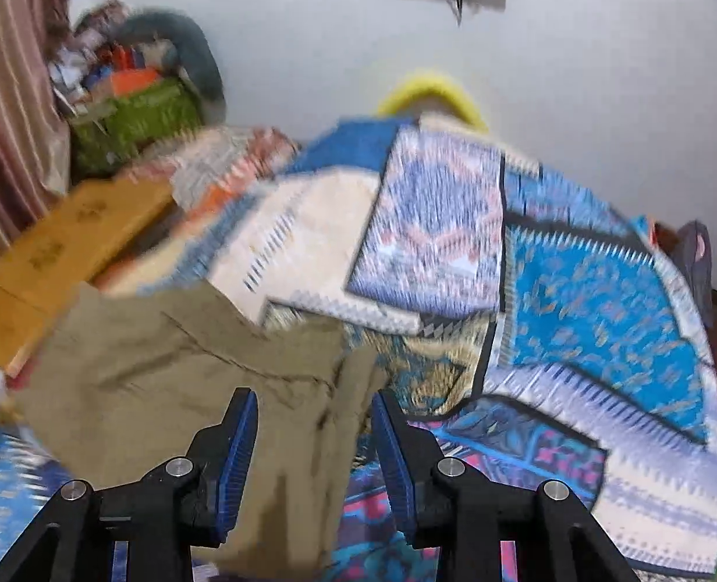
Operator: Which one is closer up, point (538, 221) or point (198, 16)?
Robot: point (538, 221)
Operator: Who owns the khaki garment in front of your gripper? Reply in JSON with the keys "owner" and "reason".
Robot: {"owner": null, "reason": "I can't tell who owns the garment from a photo."}
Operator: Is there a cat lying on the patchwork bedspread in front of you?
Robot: No, there is no cat on the bedspread.
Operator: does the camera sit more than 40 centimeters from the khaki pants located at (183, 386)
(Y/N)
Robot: N
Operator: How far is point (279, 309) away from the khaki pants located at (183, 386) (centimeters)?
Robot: 16.0 centimeters
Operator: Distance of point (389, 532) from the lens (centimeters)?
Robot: 16.6 centimeters
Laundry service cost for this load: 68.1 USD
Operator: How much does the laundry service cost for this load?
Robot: The laundry service for this load costs 68.1 USD.
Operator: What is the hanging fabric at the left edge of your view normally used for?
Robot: A curtain is normally used to cover a window or doorway for privacy and to block light.
